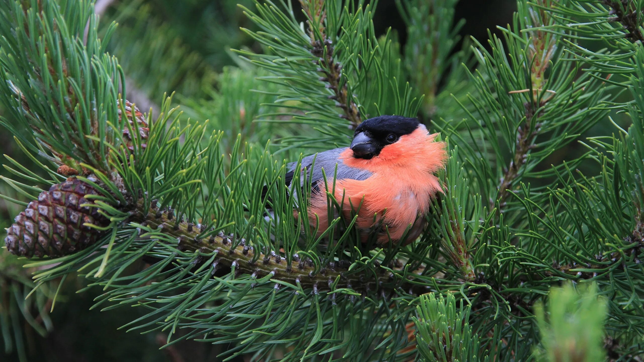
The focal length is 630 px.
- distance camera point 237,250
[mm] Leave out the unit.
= 320
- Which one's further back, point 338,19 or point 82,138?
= point 338,19
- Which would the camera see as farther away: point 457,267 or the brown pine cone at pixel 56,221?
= point 457,267
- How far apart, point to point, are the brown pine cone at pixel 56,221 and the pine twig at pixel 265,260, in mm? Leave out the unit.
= 101
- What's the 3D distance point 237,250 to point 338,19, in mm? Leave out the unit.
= 166
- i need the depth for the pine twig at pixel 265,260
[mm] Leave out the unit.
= 320
